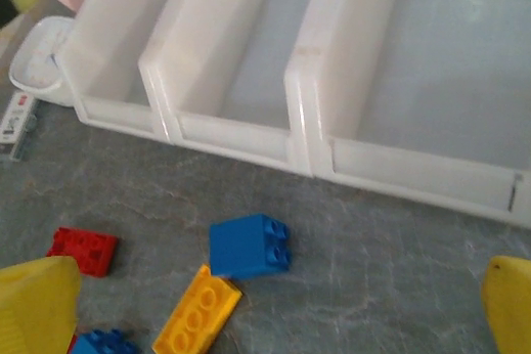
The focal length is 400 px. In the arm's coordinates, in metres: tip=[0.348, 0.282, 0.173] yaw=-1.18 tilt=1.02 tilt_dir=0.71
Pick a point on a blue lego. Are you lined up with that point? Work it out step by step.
Blue lego: pixel (249, 246)
Where the gripper would land if it went straight down: (411, 310)
Error right in the picture: about -0.084 m
Error up in the picture: about 0.036 m
Picture right, in the arm's axes = (cos(yaw), sin(yaw)) = (cos(-1.18), sin(-1.18)) = (0.381, -0.925)
Picture up, in the arm's axes = (-sin(yaw), cos(yaw)) = (0.925, 0.381)
Move = error right * picture right + error up * picture up = -0.084 * (0.381, -0.925) + 0.036 * (0.925, 0.381) = (0.001, 0.091) m
Goal = tip + move = (0.348, 0.282) + (0.001, 0.091) = (0.349, 0.373) m
Length of the move = sqrt(0.001^2 + 0.091^2) = 0.091 m
Lined up (within 0.02 m)? 0.091 >= 0.02, so no
